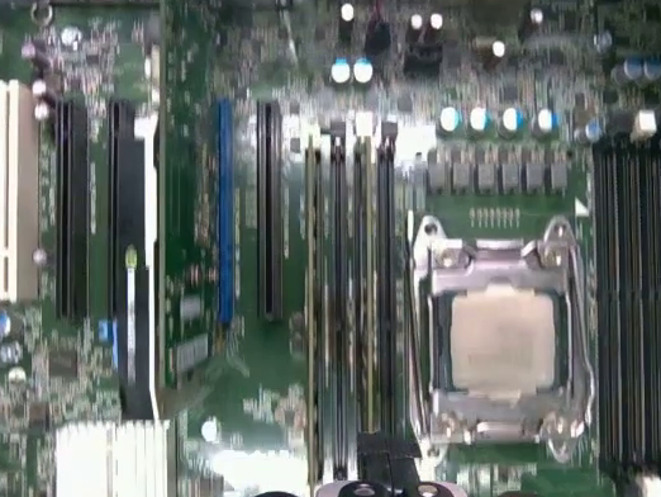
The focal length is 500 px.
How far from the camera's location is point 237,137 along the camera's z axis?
0.707ft

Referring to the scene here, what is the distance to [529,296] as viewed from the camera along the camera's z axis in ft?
0.669

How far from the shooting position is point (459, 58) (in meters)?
0.216

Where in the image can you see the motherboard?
(204, 373)

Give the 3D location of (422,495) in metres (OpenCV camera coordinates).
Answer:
(0.020, 0.054, 0.108)

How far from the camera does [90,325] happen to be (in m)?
0.212

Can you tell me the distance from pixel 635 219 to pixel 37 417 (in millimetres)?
264

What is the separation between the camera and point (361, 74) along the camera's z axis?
20.8 cm

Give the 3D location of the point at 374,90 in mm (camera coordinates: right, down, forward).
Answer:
(19, -67, 216)

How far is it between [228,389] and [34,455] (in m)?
0.085

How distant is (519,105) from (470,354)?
0.357 ft

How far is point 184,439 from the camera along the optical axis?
20.9 cm

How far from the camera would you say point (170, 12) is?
5.94 inches

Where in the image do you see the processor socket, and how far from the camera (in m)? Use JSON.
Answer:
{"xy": [502, 339], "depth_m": 0.202}

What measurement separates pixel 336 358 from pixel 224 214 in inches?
2.93

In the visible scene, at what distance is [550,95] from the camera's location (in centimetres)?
21.5
